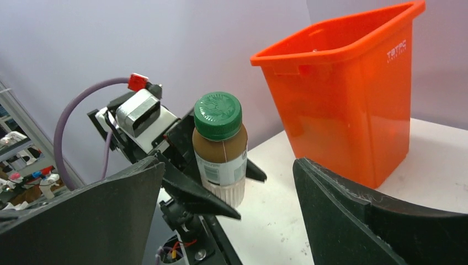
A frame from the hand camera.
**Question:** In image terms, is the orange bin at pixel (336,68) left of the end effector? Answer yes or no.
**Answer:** No.

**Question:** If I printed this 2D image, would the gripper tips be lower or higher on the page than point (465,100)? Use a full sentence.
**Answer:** In the 2D image, the gripper tips appear lower than point (465,100).

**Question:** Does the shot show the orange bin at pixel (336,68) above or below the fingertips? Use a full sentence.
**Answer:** The orange bin at pixel (336,68) appears above the fingertips in the shot.

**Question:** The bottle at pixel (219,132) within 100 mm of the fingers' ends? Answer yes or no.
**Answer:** Yes.

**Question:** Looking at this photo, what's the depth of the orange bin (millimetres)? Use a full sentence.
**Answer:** By my estimate, the orange bin is 432 mm from the camera.

